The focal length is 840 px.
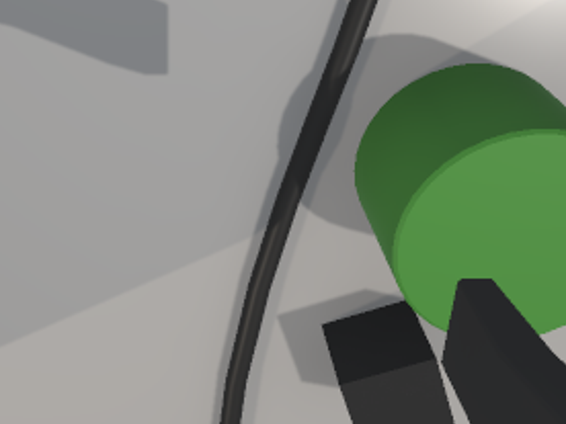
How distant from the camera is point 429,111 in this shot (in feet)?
0.640

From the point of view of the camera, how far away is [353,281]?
0.238 meters

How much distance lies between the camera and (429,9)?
0.662 ft

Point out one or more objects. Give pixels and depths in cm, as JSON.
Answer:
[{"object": "cube", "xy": [388, 375], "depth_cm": 22.3}, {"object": "cylinder", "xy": [497, 195], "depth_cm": 18.2}]

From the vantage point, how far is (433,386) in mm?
226

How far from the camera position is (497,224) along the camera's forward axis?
186 millimetres

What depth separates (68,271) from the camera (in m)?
0.224

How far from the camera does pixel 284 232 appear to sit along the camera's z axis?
0.220m
